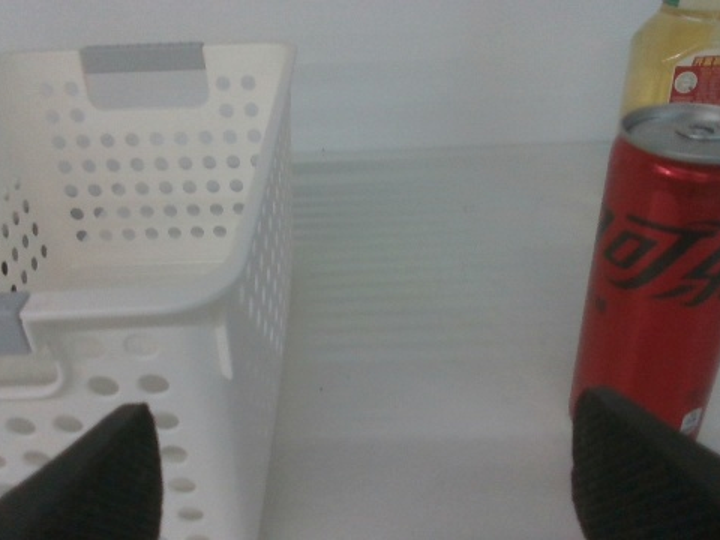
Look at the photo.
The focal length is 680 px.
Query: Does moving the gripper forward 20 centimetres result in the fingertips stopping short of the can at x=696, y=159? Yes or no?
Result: No.
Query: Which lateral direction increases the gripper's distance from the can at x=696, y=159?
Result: Left.
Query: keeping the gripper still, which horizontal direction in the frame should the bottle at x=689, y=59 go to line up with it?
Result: Left.
